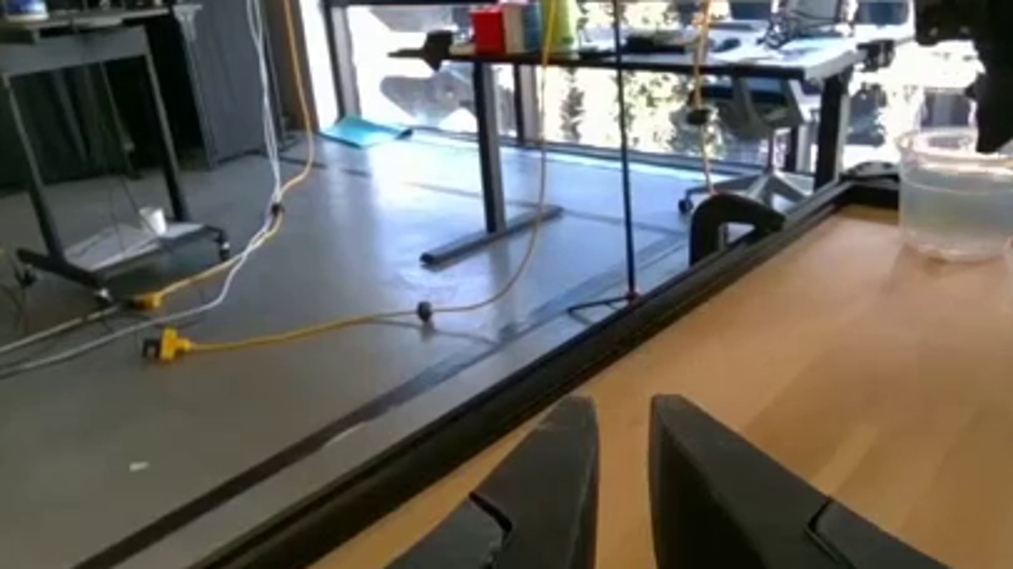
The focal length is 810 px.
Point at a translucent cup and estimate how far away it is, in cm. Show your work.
Location: (964, 185)
Opposite edges: (970, 131), (970, 260)
Size in the image = 260 − 131 = 129 px
Actual size ≈ 10.4 cm
Distance from the camera = focal length × actual size / size in the image = 810 × 10.4 / 129 = 65.3 cm
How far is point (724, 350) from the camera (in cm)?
52.6
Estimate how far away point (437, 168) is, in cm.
410.2
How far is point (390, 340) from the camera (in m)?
2.412
